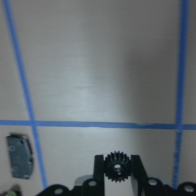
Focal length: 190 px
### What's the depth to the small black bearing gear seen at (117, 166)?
0.145 m

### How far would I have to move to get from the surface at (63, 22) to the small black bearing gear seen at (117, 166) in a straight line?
0.201 m

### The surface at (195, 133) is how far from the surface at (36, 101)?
0.251 m

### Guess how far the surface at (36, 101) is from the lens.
0.301 m

